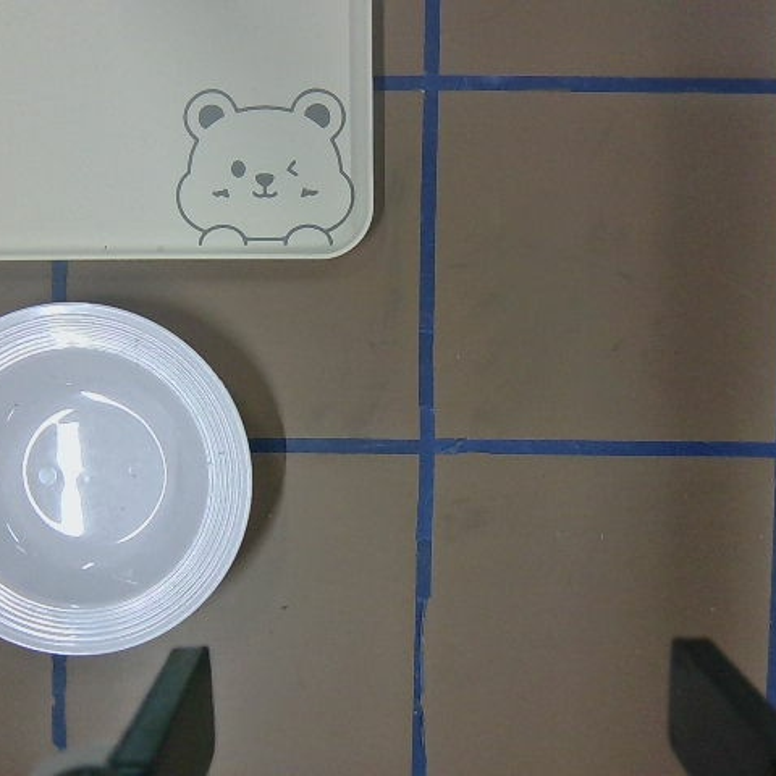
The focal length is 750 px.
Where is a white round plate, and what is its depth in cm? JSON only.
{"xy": [76, 459], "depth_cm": 50.1}
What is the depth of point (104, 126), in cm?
49.5
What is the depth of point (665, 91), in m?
0.50
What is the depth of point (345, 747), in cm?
51.2
